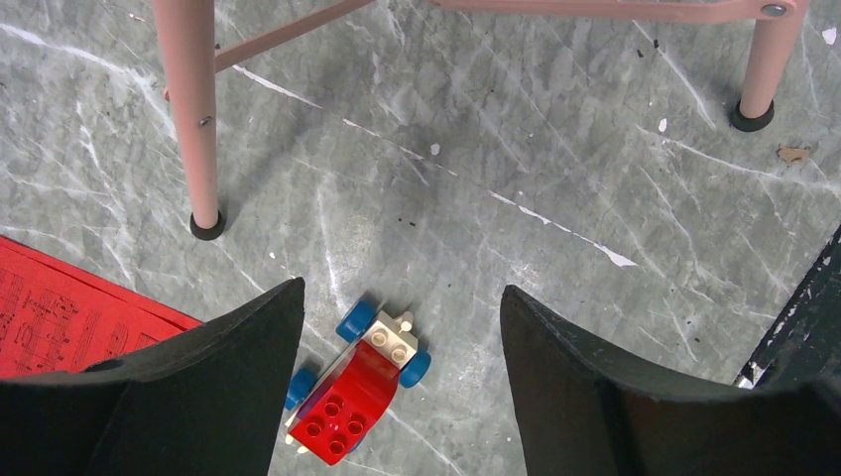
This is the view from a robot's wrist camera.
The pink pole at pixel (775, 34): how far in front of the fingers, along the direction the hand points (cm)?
15.0 centimetres.
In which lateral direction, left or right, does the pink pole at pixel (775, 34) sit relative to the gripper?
Right.
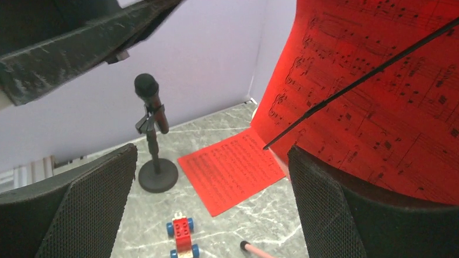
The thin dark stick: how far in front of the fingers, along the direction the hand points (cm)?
3.8 centimetres.
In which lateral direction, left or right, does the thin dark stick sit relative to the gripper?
Right.
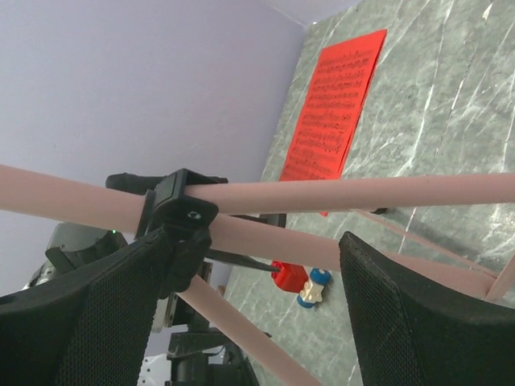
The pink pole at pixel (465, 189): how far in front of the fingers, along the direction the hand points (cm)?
1.6 centimetres.
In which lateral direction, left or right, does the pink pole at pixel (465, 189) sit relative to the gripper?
Right.
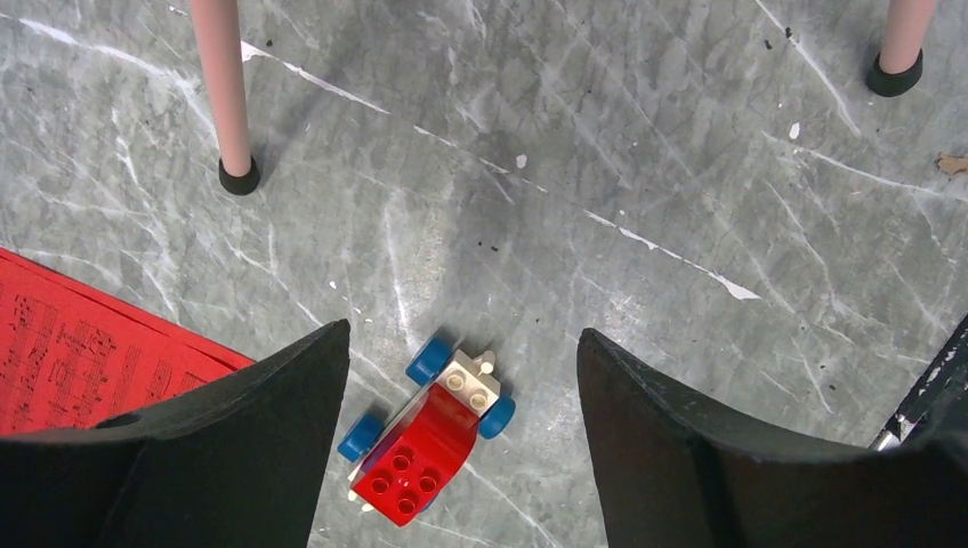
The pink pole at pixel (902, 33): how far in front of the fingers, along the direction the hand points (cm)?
15.0 centimetres.
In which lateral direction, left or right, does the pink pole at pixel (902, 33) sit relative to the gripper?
Right.
